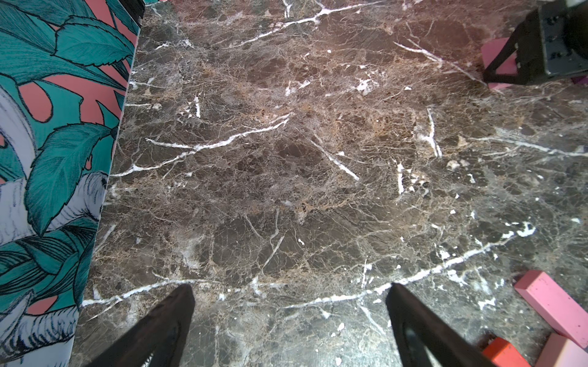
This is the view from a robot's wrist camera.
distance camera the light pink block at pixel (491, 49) around 29.3 centimetres
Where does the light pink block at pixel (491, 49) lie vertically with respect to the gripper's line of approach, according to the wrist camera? 11.0 centimetres up
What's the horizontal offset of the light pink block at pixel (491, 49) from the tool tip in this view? 28.9 centimetres to the right
